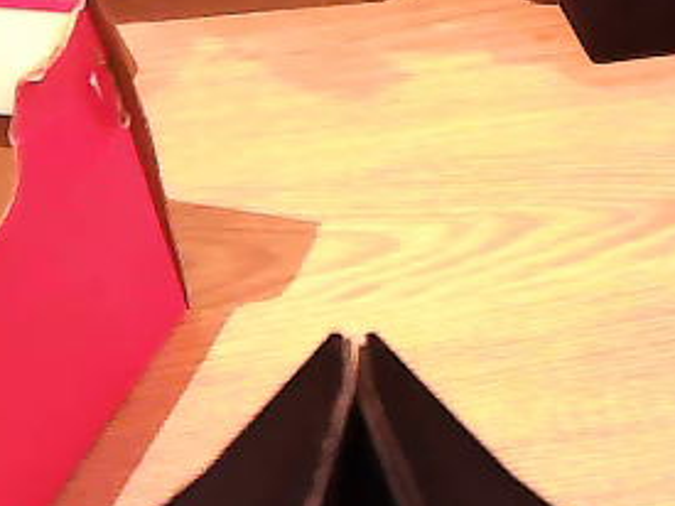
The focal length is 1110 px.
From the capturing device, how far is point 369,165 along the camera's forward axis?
0.410 meters

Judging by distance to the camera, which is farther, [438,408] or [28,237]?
[28,237]

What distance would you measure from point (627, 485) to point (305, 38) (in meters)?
0.277

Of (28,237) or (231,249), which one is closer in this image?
(28,237)

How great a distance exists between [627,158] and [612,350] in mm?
96

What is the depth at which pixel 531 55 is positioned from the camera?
0.456m

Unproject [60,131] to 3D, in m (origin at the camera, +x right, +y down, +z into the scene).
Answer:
(-0.069, -0.030, 0.275)

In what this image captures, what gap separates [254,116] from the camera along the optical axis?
45.2 centimetres

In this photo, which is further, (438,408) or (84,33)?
(84,33)

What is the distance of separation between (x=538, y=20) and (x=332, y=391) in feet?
1.282

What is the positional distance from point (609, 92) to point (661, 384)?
15.3cm

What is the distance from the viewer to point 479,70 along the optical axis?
0.453 m

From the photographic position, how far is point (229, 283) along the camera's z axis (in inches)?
14.57

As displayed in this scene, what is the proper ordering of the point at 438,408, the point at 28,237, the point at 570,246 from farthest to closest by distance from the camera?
the point at 570,246 → the point at 28,237 → the point at 438,408

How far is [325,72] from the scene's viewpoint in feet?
1.545

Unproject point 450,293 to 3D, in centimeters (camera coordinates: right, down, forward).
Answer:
(3.5, 1.2, 34.9)

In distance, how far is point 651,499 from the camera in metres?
0.280

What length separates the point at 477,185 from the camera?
39.1cm

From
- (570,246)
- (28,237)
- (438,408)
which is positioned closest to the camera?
(438,408)

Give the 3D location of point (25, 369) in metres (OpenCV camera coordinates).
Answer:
(-0.077, 0.029, 0.283)

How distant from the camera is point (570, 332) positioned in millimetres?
328

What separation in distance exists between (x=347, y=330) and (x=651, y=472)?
99 mm

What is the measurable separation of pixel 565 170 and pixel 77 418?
185 millimetres
